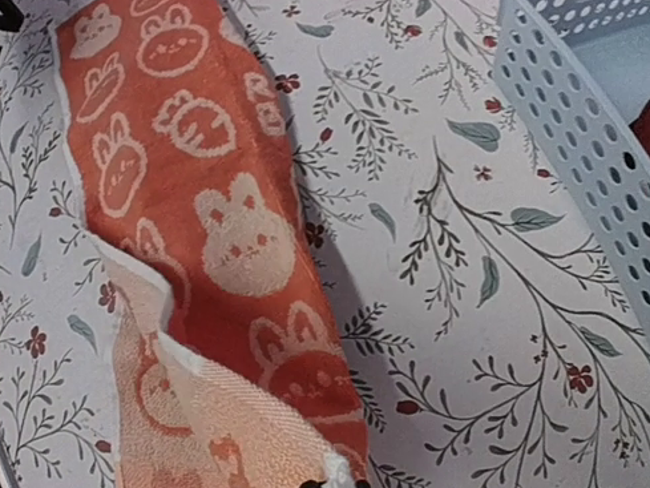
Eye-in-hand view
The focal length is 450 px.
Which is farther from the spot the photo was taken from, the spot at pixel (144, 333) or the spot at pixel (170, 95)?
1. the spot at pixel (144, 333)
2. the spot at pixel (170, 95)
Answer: 2. the spot at pixel (170, 95)
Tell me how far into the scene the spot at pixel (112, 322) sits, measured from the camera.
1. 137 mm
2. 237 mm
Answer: 2. 237 mm
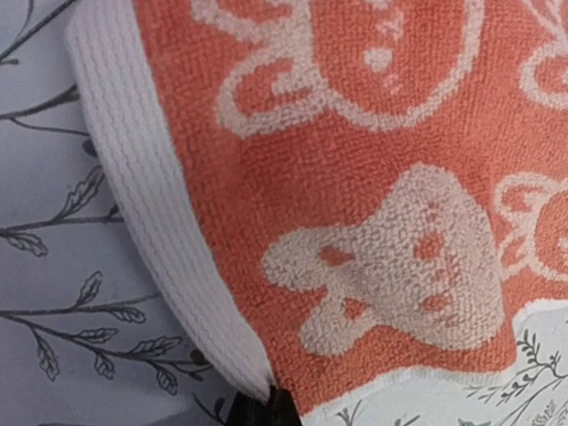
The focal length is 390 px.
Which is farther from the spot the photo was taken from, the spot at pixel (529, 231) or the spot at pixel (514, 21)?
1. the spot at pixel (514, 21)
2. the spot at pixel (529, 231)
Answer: 2. the spot at pixel (529, 231)
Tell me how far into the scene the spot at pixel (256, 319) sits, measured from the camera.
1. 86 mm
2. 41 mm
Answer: 1. 86 mm
